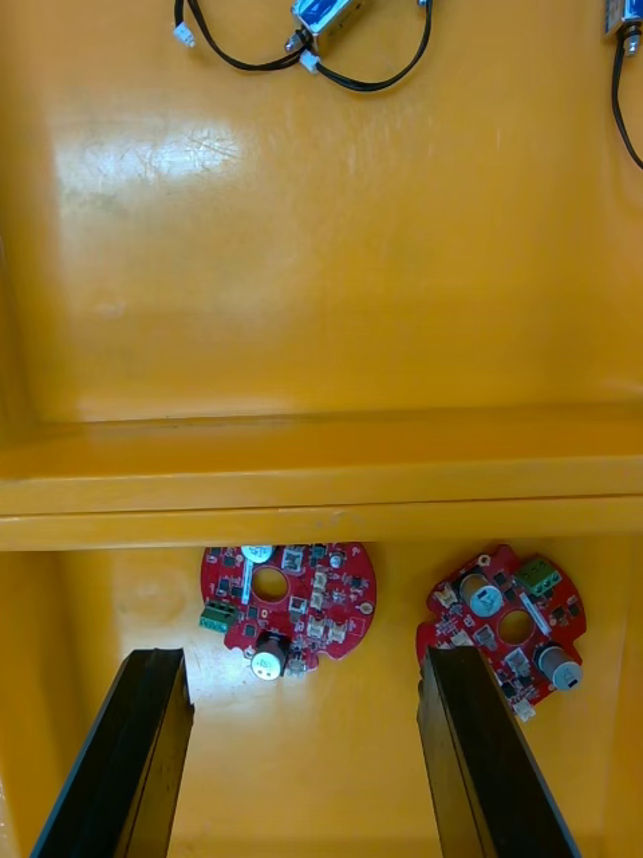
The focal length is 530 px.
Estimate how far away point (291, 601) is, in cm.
26.8
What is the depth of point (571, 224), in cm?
23.1
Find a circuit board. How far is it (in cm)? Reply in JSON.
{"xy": [555, 609], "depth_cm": 27.3}
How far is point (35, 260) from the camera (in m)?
0.239
